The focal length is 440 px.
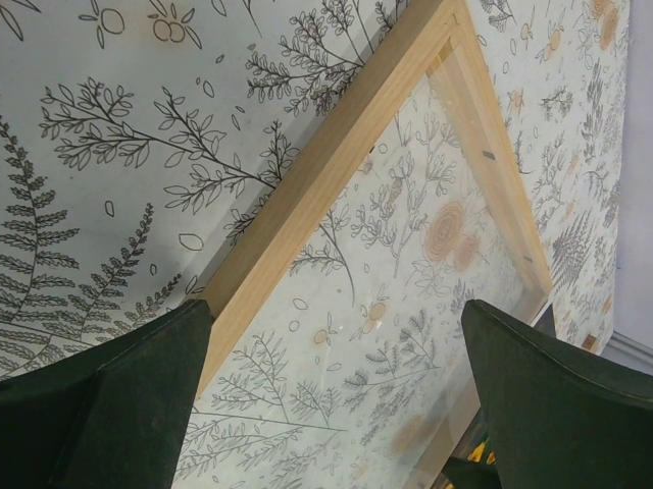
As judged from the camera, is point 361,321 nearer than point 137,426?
No

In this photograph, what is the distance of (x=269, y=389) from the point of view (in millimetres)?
210

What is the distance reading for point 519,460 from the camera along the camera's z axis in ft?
0.330

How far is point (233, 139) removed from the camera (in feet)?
0.486

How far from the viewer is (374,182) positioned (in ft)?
0.672

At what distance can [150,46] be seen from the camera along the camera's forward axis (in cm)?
12.1

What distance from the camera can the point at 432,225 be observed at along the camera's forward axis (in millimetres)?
252

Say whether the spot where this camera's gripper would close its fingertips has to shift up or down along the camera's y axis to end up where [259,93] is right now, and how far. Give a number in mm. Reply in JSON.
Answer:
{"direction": "up", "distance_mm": 71}

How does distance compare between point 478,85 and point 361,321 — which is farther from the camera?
point 361,321

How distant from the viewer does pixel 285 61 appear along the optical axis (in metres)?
0.150

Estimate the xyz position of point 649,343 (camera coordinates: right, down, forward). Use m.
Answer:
(0.681, 0.210, 0.885)

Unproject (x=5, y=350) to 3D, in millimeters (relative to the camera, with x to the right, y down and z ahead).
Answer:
(-90, 30, 126)

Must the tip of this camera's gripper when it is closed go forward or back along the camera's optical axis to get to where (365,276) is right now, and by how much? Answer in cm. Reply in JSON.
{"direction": "forward", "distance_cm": 7.9}

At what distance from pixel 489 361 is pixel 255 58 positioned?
117 millimetres

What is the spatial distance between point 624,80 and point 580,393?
41.8 centimetres

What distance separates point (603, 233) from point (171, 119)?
0.573m

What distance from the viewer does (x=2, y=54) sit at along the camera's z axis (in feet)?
0.336

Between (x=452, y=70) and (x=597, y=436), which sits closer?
(x=597, y=436)

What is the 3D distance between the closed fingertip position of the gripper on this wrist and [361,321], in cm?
9.6

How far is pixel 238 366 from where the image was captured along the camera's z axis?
190 millimetres

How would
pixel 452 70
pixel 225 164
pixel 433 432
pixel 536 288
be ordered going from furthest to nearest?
pixel 536 288, pixel 433 432, pixel 452 70, pixel 225 164

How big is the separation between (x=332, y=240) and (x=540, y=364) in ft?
0.397

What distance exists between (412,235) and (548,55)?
0.149 metres

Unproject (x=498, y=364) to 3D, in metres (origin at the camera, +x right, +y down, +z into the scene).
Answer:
(0.046, 0.032, 0.114)

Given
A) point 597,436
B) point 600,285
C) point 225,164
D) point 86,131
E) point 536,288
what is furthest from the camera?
point 600,285

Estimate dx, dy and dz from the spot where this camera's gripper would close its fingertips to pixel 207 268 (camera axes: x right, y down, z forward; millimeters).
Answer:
(-47, -12, 12)

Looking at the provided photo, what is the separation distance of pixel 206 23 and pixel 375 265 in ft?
0.460
